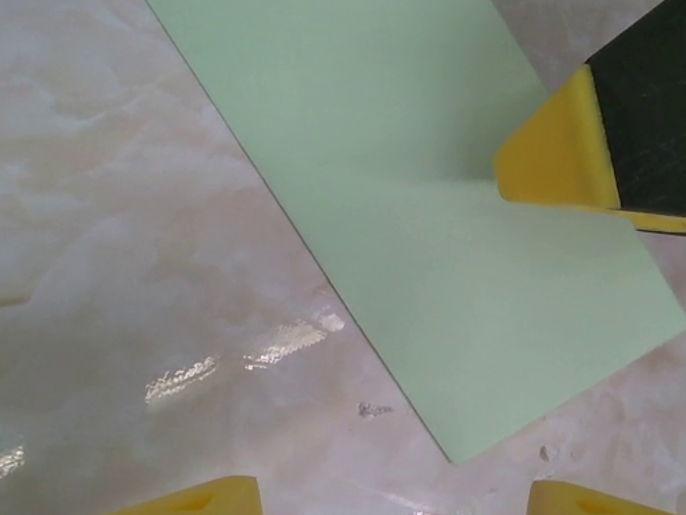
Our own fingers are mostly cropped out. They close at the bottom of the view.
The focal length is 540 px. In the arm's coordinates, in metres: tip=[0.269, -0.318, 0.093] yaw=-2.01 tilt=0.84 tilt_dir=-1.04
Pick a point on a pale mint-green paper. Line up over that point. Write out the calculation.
Pale mint-green paper: pixel (370, 94)
Going straight down, the gripper lands at: (254, 469)
Offset right in the image ≈ 0.034 m
Offset up in the image ≈ 0.134 m
Image right, in the arm's axes = (cos(yaw), sin(yaw)) = (cos(-2.01), sin(-2.01)) = (-0.425, -0.905)
Image up, in the arm's axes = (-sin(yaw), cos(yaw)) = (0.905, -0.425)
Move = offset right · image right + offset up · image up = 0.034 · (-0.425, -0.905) + 0.134 · (0.905, -0.425) = (0.107, -0.088) m
Goal = tip + move = (0.269, -0.318) + (0.107, -0.088) = (0.376, -0.406) m
Distance to move = √(0.107² + (-0.088)²) = 0.139 m
Lined up before the move (within 0.02 m)? 0.139 ≥ 0.02, so no
